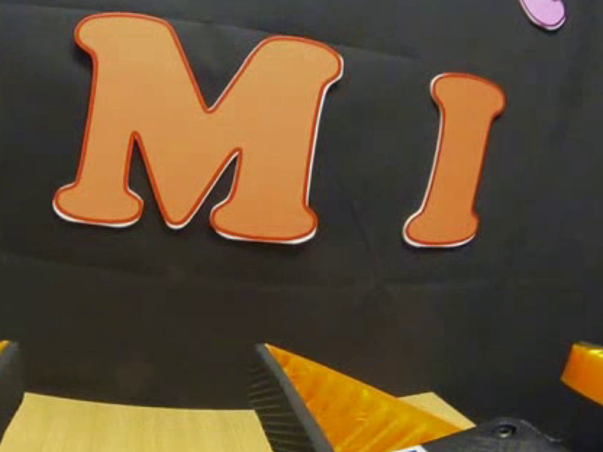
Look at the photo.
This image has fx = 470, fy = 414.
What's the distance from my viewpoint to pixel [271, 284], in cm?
74.8 cm.
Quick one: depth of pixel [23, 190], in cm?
59.5 cm.
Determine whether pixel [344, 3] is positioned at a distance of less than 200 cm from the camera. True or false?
True.
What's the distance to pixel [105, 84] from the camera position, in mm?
579 mm.
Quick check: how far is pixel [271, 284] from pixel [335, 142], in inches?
10.7 in.
